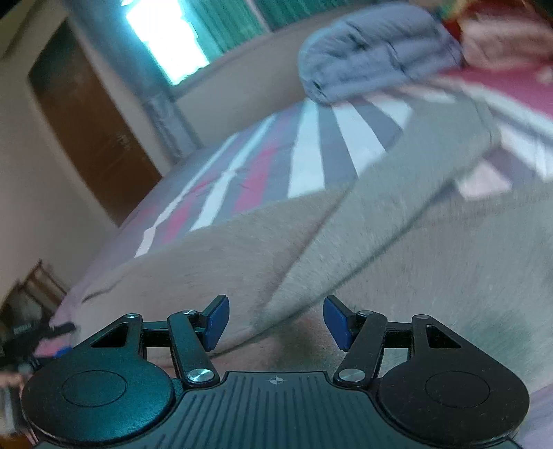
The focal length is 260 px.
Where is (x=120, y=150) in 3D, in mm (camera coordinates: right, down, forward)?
(-1231, -688, 1658)

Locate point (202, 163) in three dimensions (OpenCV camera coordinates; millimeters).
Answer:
(-283, -279, 899)

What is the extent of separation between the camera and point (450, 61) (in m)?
0.495

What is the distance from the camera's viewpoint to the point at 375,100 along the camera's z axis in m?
0.541

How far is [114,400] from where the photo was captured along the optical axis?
0.040 m

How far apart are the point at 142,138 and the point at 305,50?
146.2 centimetres

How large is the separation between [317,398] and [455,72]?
0.853 metres

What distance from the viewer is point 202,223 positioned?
1.373ft

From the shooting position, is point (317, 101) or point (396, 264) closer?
point (396, 264)

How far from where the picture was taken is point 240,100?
56.59 inches

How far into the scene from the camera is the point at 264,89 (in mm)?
1386

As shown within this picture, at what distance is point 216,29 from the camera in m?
1.236

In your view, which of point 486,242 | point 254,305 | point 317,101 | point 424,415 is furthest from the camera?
point 317,101

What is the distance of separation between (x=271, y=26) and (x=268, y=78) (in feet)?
1.253

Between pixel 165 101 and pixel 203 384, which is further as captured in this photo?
pixel 165 101

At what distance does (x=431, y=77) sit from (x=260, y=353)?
0.783 m

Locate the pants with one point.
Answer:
[346,248]

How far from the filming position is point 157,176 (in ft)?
5.839
